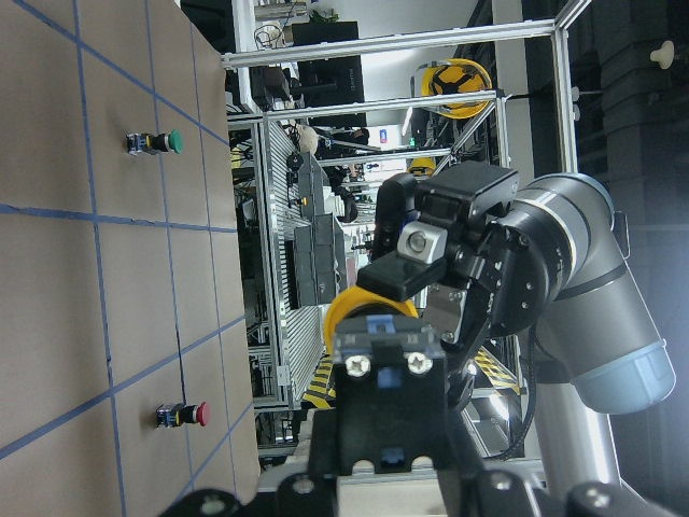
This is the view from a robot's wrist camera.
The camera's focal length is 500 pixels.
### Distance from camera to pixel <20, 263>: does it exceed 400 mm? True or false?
true

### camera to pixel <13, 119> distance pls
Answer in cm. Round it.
53 cm

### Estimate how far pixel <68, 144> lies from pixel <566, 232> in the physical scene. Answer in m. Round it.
0.59 m

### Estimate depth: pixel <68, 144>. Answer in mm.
626 mm

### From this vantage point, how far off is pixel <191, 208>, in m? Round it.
1.02 m

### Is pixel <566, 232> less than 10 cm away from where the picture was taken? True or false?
false

